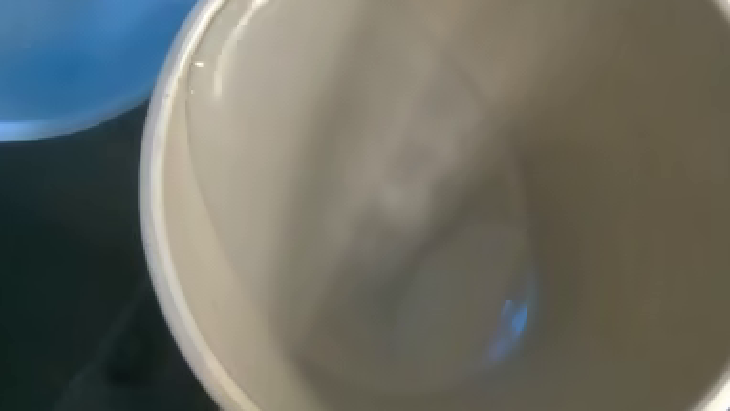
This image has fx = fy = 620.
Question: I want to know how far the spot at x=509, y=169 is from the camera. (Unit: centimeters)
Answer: 12.3 centimeters

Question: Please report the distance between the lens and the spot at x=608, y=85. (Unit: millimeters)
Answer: 98 millimeters

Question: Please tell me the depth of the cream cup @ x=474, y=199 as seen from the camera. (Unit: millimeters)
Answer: 126 millimeters

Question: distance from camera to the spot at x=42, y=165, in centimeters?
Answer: 20.1 centimeters

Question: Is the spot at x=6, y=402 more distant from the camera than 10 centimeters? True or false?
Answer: true

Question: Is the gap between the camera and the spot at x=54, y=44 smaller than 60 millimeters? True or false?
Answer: false

